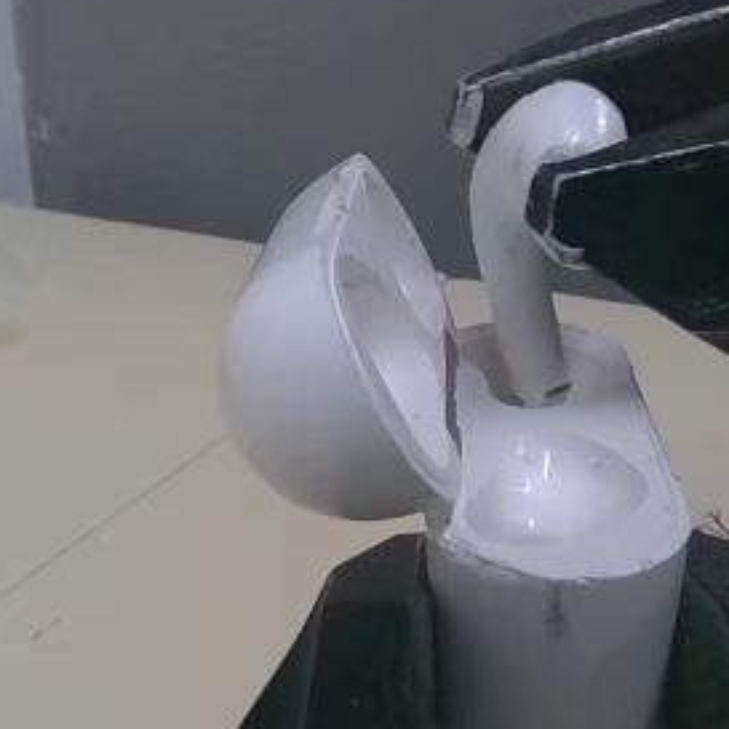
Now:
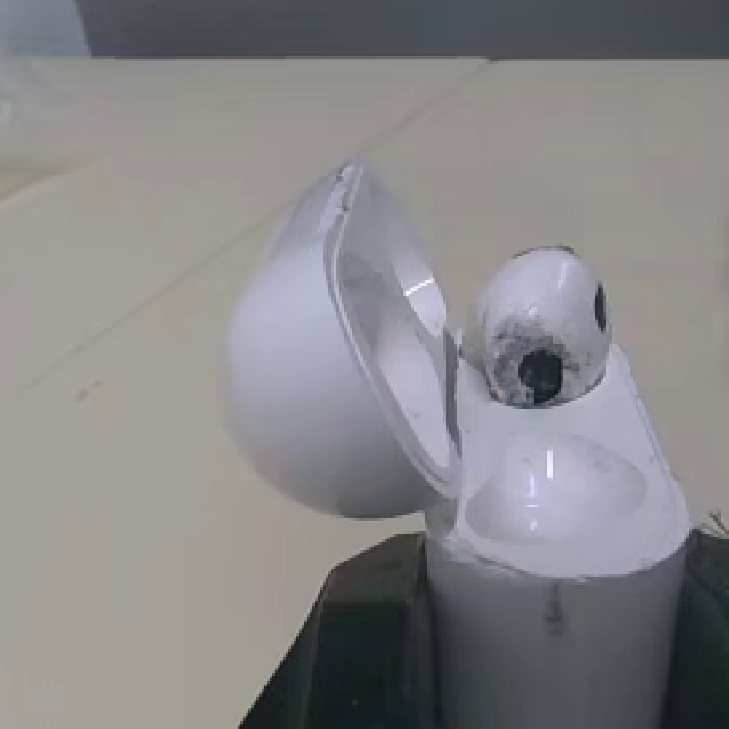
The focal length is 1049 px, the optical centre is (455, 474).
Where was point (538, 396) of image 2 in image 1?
moved
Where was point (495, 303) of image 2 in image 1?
moved
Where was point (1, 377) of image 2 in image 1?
out of view
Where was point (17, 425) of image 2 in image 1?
out of view
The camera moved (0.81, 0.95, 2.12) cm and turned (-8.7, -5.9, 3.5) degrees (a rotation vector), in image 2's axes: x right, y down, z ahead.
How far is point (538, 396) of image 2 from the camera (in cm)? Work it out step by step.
Same point in image 1: it moved, so can't triangulate
Depth ≈ 8.8 cm
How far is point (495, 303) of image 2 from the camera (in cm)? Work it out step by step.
Same point in image 1: it moved, so can't triangulate
Depth ≈ 8.9 cm
